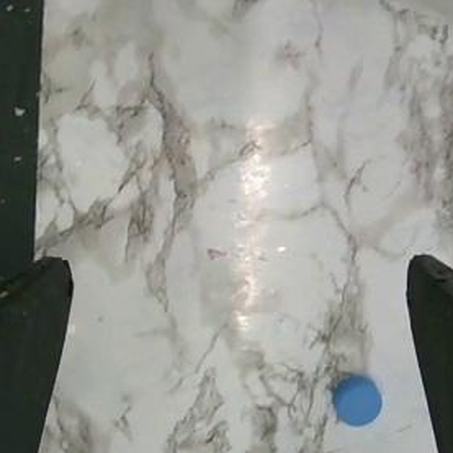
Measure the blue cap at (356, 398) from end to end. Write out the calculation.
Actual size ≈ 3.4 cm
Edge pixels: (349, 377), (365, 423)
Size in pixels = √((365 - 349)² + (423 - 377)²) = 49 px
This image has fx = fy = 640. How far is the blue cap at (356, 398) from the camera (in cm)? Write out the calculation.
Distance from the camera = focal length · actual size / size in pixels = 640 · 3.4 / 49 = 44.4 cm
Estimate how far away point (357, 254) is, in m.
0.42
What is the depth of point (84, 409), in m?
0.42
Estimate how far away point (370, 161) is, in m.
0.40
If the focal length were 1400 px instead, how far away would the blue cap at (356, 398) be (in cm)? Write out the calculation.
Distance from the camera = focal length · actual size / size in pixels = 1400 · 3.4 / 49 = 97.1 cm
